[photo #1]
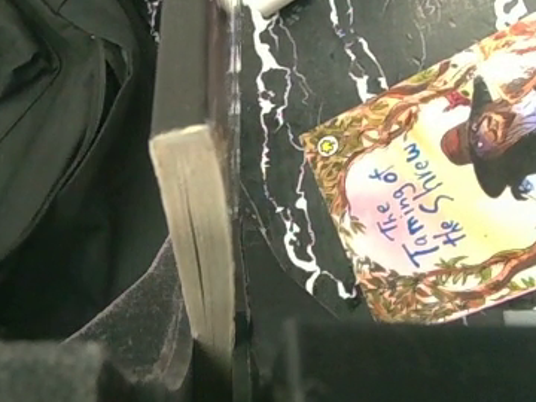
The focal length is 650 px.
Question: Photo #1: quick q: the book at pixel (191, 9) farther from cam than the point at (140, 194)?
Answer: No.

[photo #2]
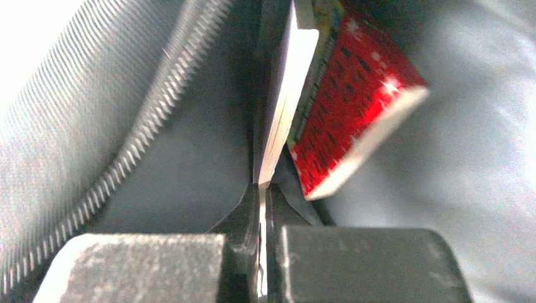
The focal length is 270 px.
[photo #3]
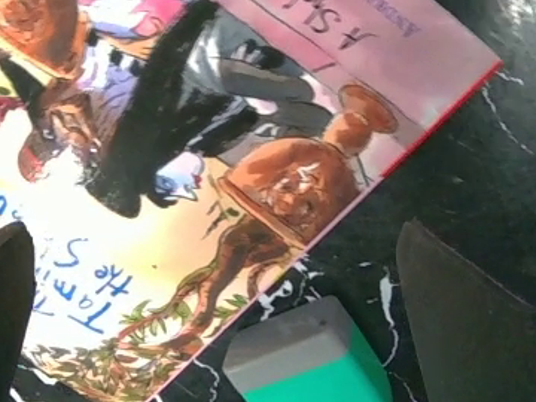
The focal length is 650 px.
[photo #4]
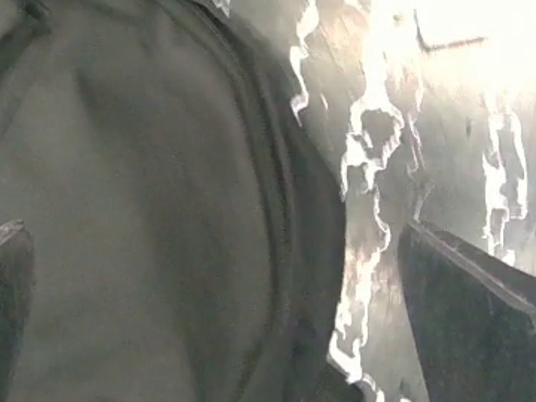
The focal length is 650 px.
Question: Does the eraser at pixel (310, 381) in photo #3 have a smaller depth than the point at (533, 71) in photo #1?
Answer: Yes.

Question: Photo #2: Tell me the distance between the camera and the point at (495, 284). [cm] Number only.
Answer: 13.5

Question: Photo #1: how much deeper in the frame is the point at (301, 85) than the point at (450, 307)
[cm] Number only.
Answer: 5.7

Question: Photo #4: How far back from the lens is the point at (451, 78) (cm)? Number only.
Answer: 30.4

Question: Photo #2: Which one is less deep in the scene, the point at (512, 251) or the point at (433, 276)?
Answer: point at (433, 276)

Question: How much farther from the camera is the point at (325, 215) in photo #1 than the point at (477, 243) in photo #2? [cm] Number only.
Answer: 25.5

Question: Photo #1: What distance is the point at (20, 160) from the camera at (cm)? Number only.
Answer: 44.6

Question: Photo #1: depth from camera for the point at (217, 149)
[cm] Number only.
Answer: 7.8

